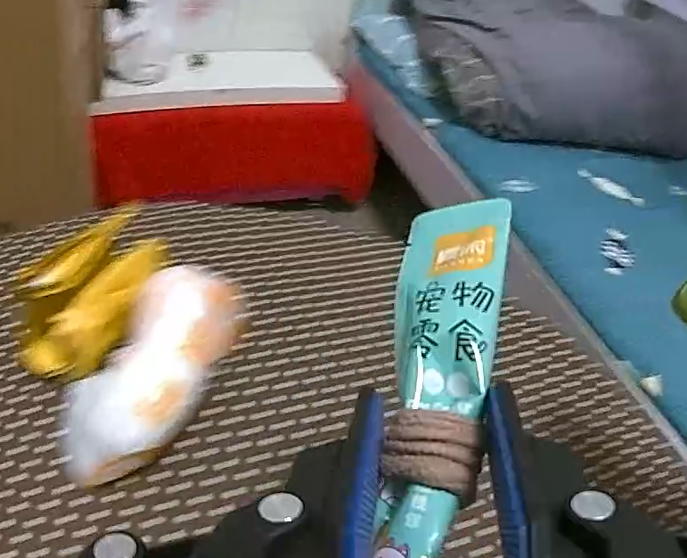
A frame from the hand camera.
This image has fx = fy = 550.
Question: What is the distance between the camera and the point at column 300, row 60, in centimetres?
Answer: 155.3 centimetres

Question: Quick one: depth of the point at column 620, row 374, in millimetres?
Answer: 757 millimetres

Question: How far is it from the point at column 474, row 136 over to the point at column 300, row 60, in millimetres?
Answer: 633 millimetres

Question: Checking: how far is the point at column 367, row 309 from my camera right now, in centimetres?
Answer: 35.4 centimetres

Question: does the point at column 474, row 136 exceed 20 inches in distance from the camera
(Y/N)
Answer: Y

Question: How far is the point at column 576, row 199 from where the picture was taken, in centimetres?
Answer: 109.5 centimetres

